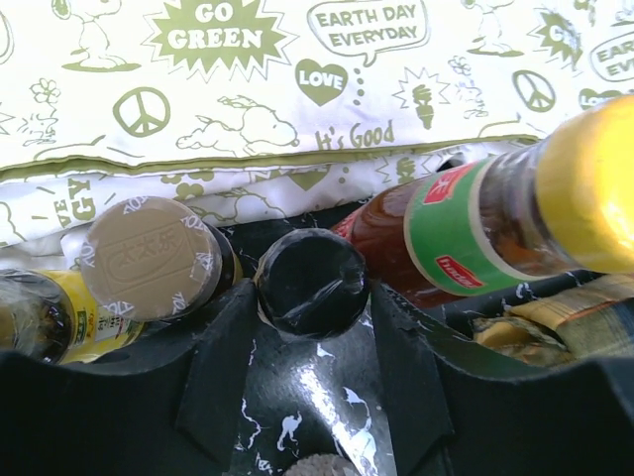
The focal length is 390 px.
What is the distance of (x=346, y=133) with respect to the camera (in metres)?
0.21

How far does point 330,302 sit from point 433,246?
0.04 meters

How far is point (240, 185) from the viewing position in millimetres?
213

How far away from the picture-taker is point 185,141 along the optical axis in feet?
0.67

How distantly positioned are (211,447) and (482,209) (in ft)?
0.28

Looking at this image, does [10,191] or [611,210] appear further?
[10,191]

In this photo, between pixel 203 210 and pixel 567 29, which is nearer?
pixel 203 210

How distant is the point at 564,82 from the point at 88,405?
0.30 m

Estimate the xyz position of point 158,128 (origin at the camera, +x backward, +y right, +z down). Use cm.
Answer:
(-20.8, -8.6, -6.1)

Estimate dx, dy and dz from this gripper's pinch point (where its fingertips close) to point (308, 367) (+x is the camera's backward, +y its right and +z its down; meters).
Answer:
(-0.088, -0.004, 0.058)

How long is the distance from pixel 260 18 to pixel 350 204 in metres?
0.12

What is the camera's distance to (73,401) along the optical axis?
4.3cm

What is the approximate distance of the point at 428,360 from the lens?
77 mm

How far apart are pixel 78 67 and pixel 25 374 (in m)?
0.23

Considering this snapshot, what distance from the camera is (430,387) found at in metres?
0.07

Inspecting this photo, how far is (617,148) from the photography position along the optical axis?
0.07m

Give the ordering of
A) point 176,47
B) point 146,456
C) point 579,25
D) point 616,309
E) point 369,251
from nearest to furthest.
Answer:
point 146,456
point 369,251
point 176,47
point 616,309
point 579,25

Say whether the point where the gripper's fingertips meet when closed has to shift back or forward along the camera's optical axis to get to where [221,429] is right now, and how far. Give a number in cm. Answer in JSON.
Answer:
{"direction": "back", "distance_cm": 5.2}

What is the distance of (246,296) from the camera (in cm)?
13.0

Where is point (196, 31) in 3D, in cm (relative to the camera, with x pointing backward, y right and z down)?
(-21.1, -6.7, -11.6)

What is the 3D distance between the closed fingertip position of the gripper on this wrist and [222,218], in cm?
9.7

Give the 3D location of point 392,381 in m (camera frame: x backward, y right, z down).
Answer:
(-0.109, 0.021, 0.039)

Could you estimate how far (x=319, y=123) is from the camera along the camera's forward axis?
212 millimetres

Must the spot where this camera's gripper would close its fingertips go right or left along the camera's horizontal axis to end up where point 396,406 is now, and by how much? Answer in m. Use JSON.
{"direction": "right", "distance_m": 0.023}

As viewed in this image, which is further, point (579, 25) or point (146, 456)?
point (579, 25)

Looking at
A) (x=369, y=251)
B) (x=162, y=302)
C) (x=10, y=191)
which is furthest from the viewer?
(x=10, y=191)
